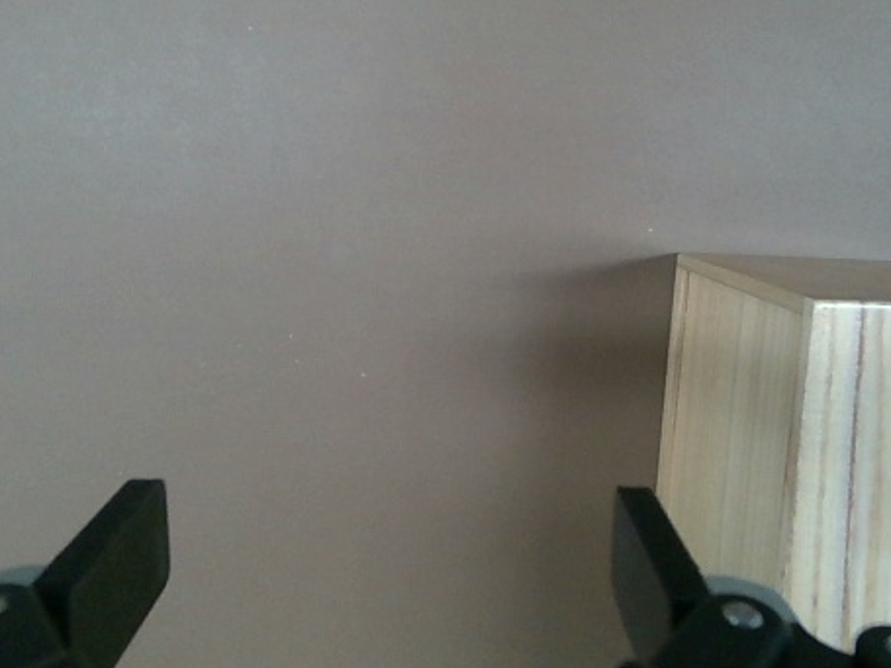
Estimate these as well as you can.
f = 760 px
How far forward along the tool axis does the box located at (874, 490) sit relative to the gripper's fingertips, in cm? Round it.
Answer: Approximately 25 cm.
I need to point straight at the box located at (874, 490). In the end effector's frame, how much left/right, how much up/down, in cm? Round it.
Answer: Right by 25 cm / down by 10 cm.
